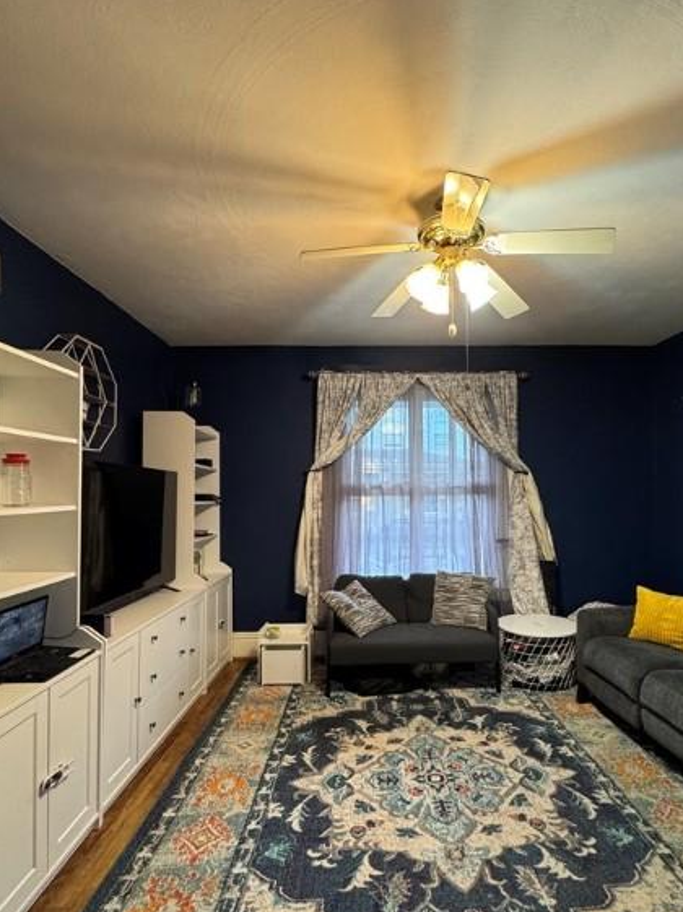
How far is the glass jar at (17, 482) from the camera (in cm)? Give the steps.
Edges: (16, 452), (16, 507)
Actual size ≈ 23.2 cm
Size in the image = 507 − 452 = 55 px
Focal length ≈ 510 px
Distance = focal length × actual size / size in the image = 510 × 23.2 / 55 = 215.1 cm
